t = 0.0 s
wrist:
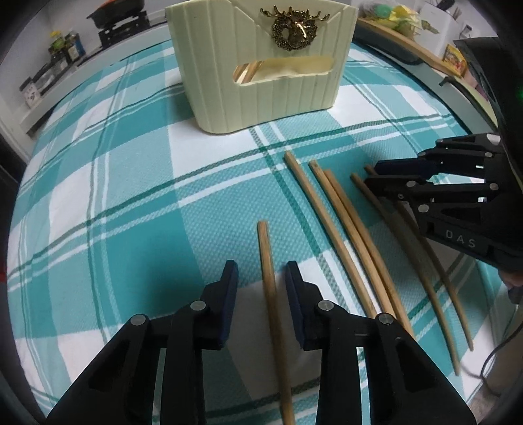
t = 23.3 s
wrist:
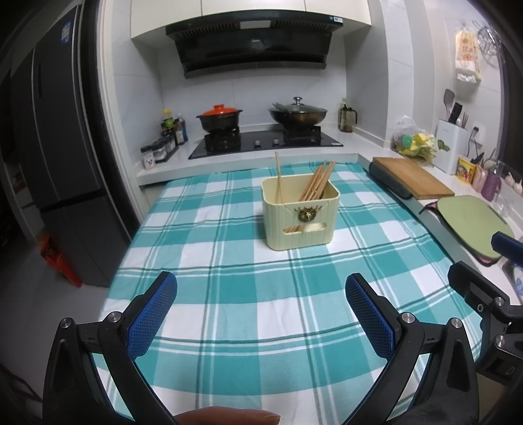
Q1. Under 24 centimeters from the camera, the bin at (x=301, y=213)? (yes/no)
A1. No.

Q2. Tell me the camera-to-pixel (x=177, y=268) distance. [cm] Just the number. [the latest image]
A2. 42.7

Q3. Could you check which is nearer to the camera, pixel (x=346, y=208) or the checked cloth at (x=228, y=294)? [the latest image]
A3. checked cloth at (x=228, y=294)

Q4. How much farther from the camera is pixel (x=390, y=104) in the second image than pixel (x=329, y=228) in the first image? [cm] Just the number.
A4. 61.8

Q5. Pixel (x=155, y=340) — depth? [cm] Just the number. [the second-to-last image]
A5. 6.1

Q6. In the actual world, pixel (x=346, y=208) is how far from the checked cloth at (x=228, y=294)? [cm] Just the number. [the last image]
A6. 41.7

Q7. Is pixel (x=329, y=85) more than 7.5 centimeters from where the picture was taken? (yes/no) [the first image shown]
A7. Yes.

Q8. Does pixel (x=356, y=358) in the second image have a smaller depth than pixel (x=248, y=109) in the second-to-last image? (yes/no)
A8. No.

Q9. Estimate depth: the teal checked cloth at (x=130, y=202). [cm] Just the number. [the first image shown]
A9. 14.4

